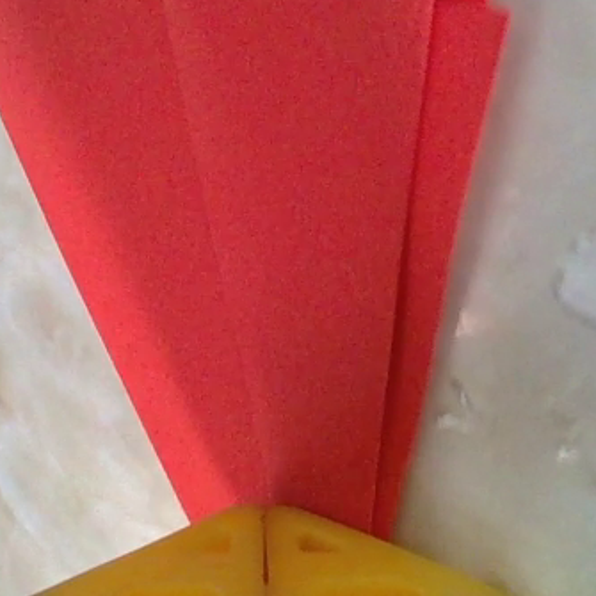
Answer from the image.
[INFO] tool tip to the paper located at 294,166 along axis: 0.3 inches
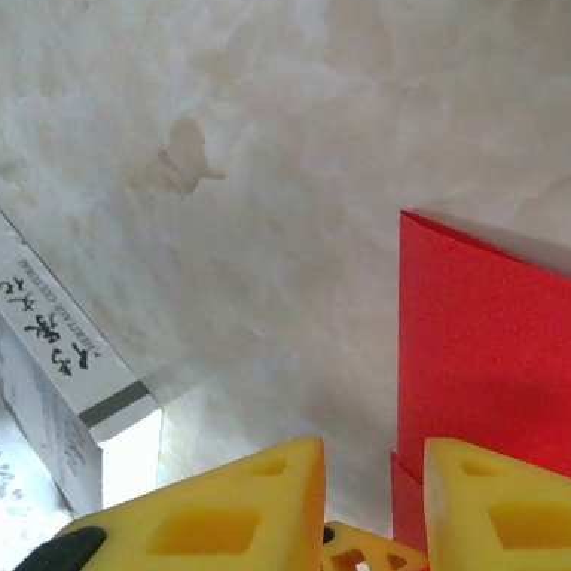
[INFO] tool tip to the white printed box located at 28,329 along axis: 9.4 inches
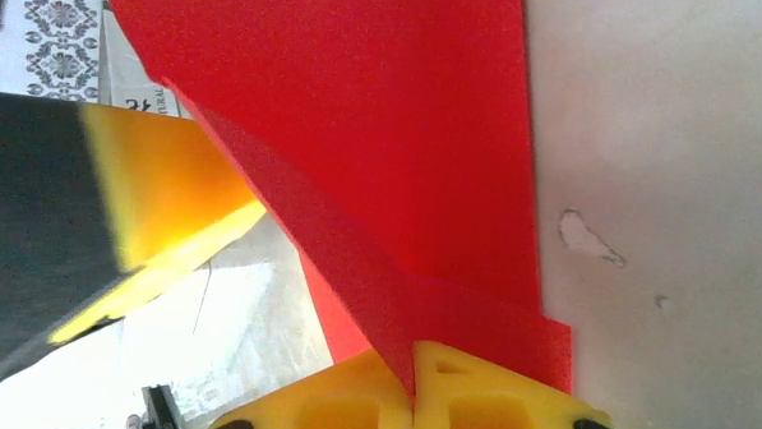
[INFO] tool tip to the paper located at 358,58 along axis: 1.3 inches
